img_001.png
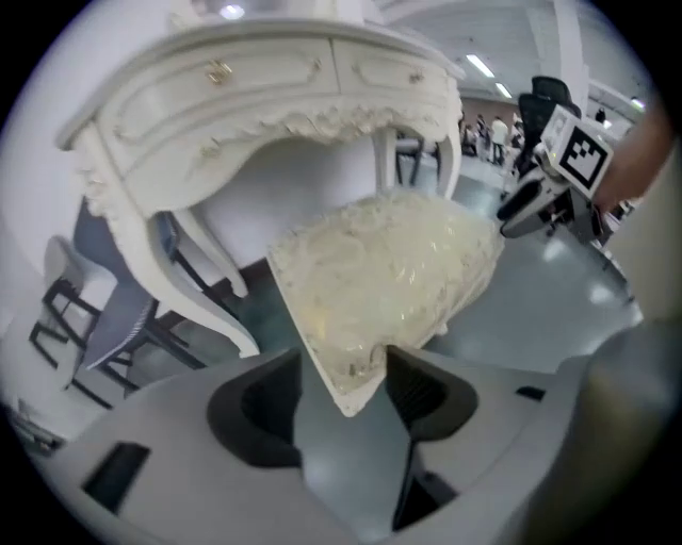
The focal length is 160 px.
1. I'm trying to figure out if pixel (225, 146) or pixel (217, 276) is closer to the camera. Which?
Should be pixel (225, 146).
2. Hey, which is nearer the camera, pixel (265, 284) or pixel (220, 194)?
pixel (220, 194)
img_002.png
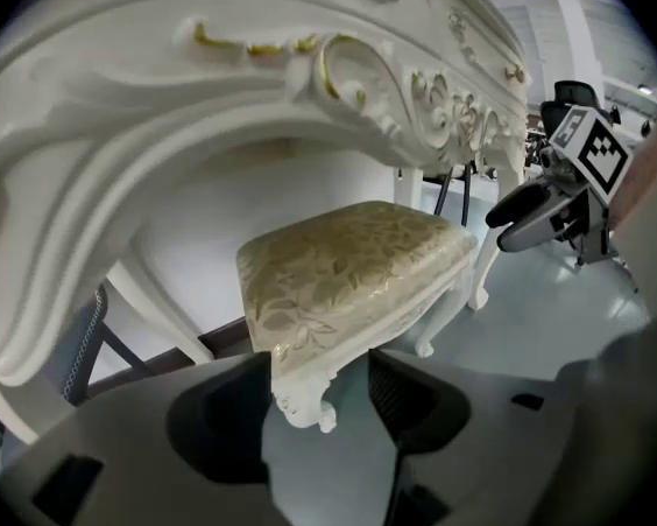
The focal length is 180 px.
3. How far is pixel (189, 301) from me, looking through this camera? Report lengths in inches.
Close to 16.0 inches.
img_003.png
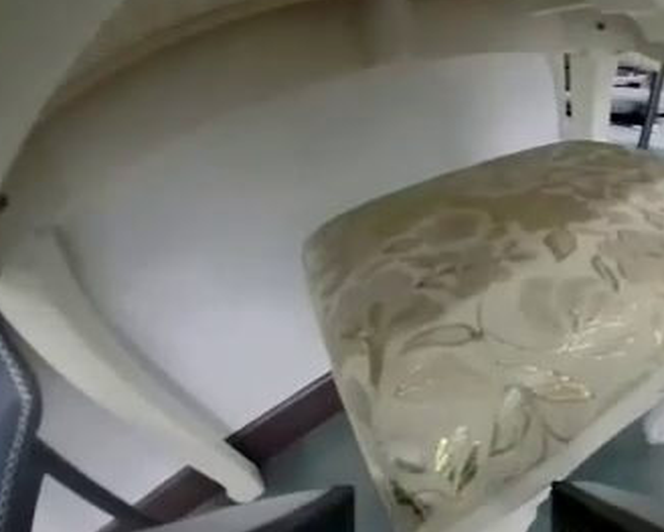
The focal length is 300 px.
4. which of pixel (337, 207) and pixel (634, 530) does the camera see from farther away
It would be pixel (337, 207).
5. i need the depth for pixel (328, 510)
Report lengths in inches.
2.5 inches or so.
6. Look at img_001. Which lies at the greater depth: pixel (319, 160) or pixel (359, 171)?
Pixel (359, 171) is deeper.
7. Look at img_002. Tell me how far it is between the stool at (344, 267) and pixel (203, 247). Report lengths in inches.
Roughly 16.0 inches in a straight line.
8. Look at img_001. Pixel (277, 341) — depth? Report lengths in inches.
Depth: 20.9 inches.
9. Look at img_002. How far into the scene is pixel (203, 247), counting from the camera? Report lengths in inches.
Somewhere near 15.5 inches.
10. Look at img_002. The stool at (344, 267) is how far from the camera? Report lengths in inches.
Looks like 6.8 inches.
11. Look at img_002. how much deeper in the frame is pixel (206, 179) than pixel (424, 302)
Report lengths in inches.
About 6.2 inches.
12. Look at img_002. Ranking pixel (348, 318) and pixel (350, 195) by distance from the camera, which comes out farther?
Pixel (350, 195) is the more distant one.
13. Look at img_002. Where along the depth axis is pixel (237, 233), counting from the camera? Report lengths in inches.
Around 17.1 inches.
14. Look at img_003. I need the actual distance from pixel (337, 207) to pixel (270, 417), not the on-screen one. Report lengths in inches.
Roughly 14.2 inches in a straight line.
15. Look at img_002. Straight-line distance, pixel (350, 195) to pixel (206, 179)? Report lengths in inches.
Around 17.1 inches.
